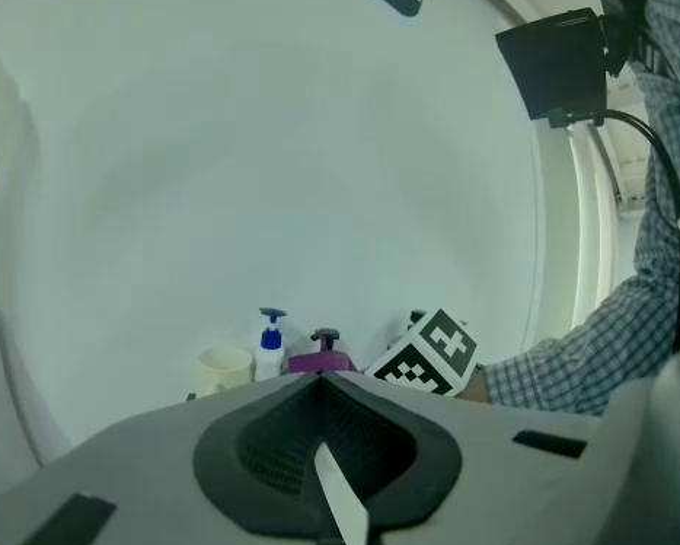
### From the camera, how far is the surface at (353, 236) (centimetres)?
39.3

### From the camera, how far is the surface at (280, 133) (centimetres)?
32.8

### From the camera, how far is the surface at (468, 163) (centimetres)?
49.5

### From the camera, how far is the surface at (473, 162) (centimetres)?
50.3

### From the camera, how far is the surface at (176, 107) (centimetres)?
25.6

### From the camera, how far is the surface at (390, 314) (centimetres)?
43.8

